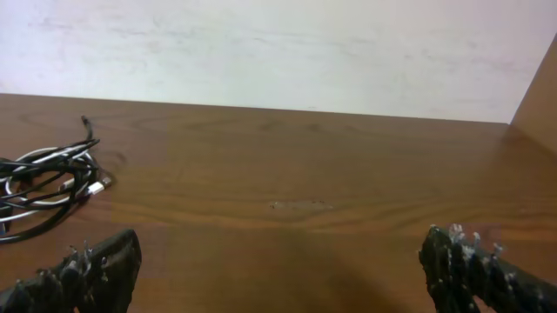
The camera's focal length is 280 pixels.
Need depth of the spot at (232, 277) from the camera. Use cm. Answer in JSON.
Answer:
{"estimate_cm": 27.2}
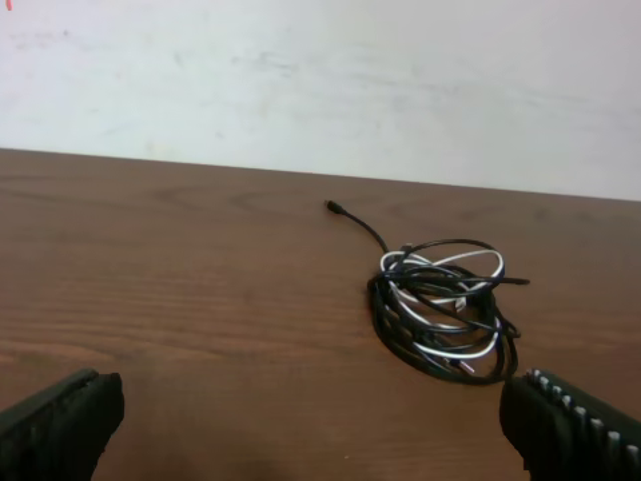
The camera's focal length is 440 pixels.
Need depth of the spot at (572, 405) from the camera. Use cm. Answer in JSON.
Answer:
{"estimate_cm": 7.5}
